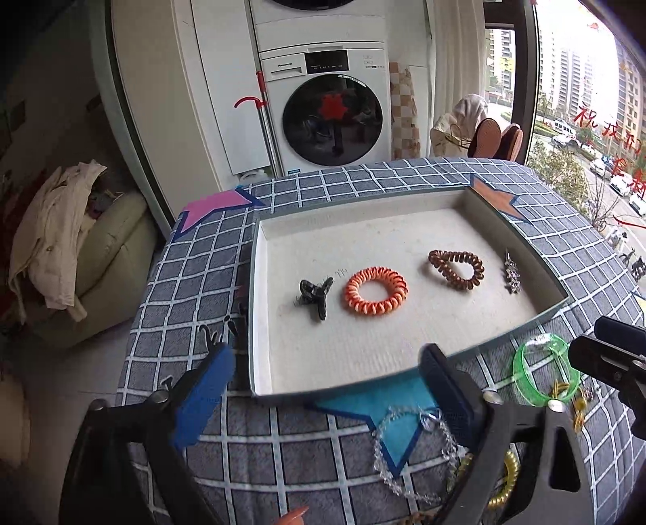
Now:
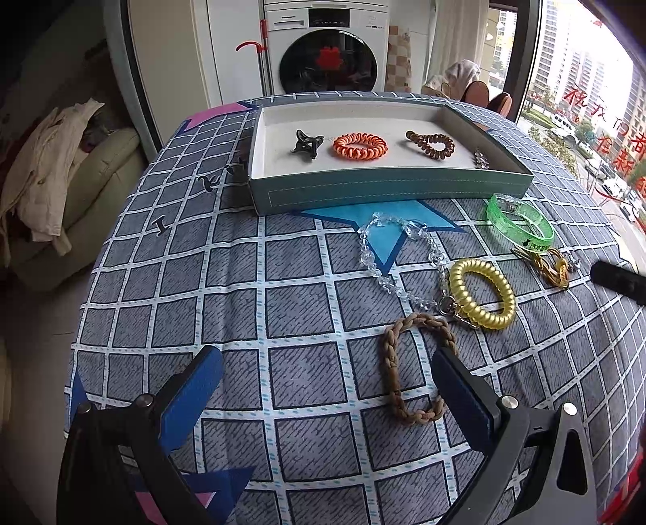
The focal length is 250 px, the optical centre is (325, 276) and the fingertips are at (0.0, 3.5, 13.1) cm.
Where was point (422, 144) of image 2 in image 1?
[447, 272]
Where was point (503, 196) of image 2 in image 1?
[533, 336]
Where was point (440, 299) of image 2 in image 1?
[444, 494]
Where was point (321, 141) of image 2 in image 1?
[330, 285]
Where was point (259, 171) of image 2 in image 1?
[262, 348]
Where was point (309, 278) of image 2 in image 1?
[324, 484]
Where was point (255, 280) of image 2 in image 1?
[275, 483]
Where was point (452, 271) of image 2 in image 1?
[462, 462]
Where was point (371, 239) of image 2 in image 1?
[386, 439]
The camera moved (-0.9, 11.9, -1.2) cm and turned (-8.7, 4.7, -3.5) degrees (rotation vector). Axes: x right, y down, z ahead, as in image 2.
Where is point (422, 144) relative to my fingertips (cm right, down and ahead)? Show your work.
Same point in image 1: (447, 272)
Lens distortion: too large to triangulate
Depth ≈ 23.7 cm
Right of the camera ≈ 10.9 cm
Down from the camera ≈ -14.8 cm
From the fingertips = (right, down, depth) − fingertips = (10.9, -14.8, 23.7) − (0.0, 3.5, 13.1) = (10.9, -18.3, 10.6) cm
Between the fingers? no
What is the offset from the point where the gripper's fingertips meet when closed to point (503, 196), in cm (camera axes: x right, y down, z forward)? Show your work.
Same point in image 1: (533, 336)
Lens distortion: too large to triangulate
Depth ≈ 19.2 cm
Right of the camera ≈ 17.6 cm
Down from the camera ≈ -8.0 cm
From the fingertips = (right, down, depth) − fingertips = (17.6, -8.0, 19.2) − (0.0, 3.5, 13.1) = (17.6, -11.5, 6.1) cm
Between the fingers? no
